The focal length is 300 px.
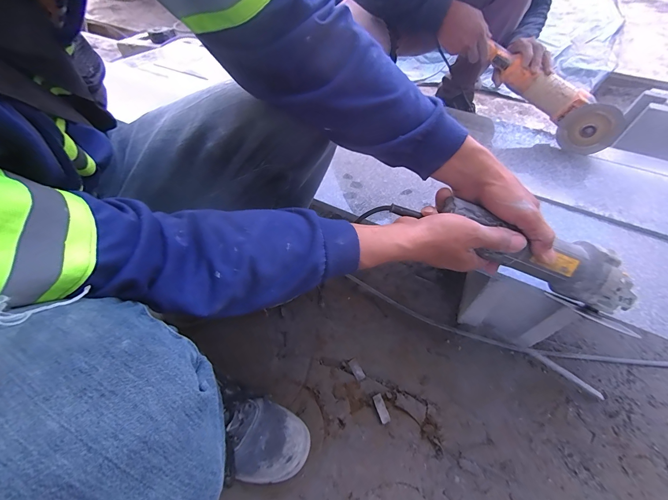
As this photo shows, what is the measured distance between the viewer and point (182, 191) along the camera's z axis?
14.28 inches

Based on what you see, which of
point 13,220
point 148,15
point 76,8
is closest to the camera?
point 13,220

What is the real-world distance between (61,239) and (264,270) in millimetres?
145

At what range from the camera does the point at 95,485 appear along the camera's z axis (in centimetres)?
9.6

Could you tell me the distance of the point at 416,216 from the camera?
378 millimetres

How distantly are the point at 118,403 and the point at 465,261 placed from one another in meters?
0.34

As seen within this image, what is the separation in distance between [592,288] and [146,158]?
55.0cm

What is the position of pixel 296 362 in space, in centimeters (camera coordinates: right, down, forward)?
(-7.2, 22.0, 57.5)

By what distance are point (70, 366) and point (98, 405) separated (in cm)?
2.1

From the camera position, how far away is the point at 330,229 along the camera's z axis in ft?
1.03

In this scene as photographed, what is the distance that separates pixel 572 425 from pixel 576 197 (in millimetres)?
408

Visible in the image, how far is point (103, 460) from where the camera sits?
9.9 cm

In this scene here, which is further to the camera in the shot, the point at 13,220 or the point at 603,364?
the point at 603,364

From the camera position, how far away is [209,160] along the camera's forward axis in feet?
1.21

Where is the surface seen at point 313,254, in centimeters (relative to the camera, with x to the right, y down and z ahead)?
(-2.1, 0.5, 30.2)

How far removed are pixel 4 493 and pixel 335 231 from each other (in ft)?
0.87

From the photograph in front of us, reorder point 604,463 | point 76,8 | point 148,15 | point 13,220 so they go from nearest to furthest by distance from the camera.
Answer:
1. point 13,220
2. point 76,8
3. point 604,463
4. point 148,15

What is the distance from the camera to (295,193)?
451mm

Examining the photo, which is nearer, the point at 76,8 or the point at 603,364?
the point at 76,8

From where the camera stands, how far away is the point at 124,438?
104mm

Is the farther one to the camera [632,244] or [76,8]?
[632,244]

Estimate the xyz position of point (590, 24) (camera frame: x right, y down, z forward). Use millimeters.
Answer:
(1462, -1286, 1690)

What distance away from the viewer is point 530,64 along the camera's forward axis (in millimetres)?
622
